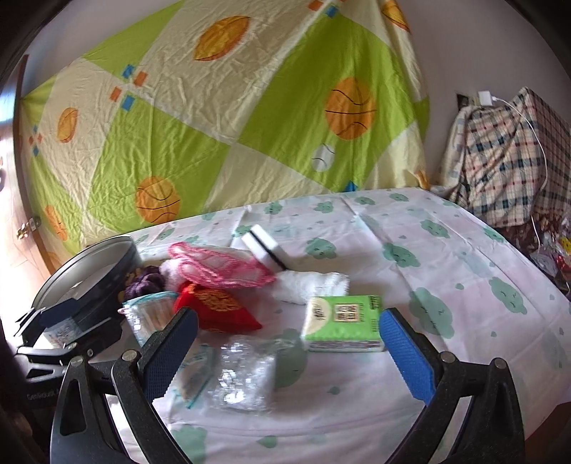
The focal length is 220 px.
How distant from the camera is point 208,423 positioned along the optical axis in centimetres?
11.9

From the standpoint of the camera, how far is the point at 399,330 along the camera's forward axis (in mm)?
85

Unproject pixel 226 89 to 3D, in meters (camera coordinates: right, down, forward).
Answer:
(-0.140, -0.358, 0.393)

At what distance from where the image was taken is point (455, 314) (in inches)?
6.47

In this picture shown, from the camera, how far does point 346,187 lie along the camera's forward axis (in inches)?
21.40

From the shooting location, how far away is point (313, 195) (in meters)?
0.55

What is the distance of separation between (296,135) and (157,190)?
1.273 feet

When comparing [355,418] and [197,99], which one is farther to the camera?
[197,99]

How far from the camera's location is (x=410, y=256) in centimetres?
26.4

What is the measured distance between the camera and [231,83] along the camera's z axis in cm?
38.7

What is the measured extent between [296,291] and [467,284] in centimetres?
20.6

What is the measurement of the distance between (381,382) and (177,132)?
1.921 feet

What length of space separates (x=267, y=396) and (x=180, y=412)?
8.1 centimetres

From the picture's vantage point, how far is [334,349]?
0.17 metres

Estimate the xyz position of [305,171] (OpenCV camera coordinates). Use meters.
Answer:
(0.044, -0.186, 0.524)

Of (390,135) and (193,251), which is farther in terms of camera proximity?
(390,135)

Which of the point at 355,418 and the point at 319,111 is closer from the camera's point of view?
the point at 355,418

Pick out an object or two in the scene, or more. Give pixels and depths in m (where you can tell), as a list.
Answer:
- checked bag (507, 164)
- white fluffy towel (314, 286): 0.212 m
- green tissue pack (343, 323): 0.165 m
- white sponge (264, 250): 0.235 m
